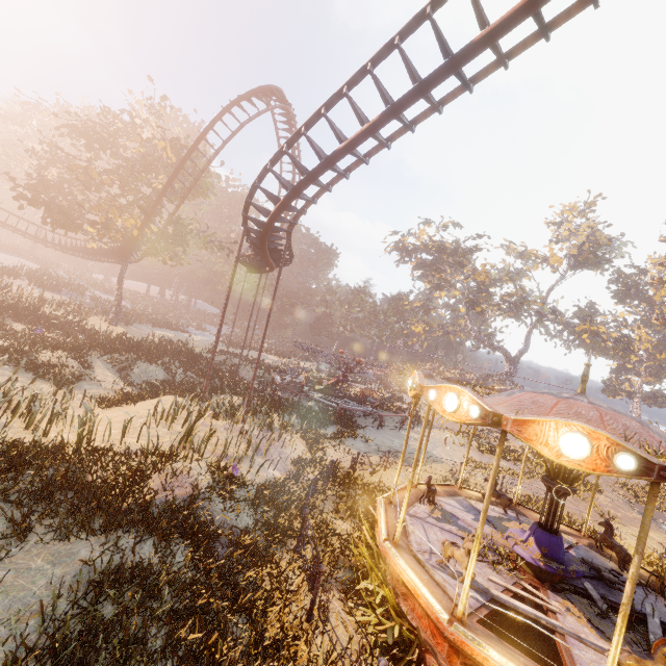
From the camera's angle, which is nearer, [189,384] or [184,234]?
[189,384]

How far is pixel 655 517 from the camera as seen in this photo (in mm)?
19844

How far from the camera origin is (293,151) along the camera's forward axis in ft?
110

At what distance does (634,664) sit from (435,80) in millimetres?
12125

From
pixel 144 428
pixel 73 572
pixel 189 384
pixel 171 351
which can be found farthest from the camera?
pixel 171 351

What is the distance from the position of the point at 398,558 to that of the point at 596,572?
5522 millimetres

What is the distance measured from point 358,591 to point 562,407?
651cm

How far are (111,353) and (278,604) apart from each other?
18306mm

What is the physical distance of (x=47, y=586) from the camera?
5371mm

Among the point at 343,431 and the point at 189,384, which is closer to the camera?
the point at 343,431

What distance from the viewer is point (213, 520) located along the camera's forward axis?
8305 mm

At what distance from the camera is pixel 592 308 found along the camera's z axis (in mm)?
66375

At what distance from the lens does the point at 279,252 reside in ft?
56.6

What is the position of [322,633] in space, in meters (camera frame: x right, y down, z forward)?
(-0.22, 6.09, 6.76)

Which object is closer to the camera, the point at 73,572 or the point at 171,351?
the point at 73,572

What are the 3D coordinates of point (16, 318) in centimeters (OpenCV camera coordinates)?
(-2021, -90, 2123)

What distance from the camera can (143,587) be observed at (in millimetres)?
5941

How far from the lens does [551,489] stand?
7.96 metres

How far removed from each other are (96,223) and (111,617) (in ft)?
96.9

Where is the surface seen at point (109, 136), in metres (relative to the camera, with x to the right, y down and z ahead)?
(-17.85, -15.68, 26.62)

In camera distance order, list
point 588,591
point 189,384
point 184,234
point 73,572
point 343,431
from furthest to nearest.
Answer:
point 184,234, point 189,384, point 343,431, point 588,591, point 73,572

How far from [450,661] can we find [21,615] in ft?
22.4

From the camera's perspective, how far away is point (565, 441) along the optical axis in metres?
4.91
